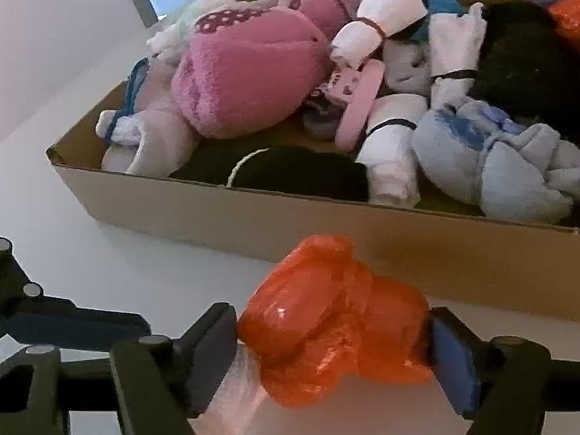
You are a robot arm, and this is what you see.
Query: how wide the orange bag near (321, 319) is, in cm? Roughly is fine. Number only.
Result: 5
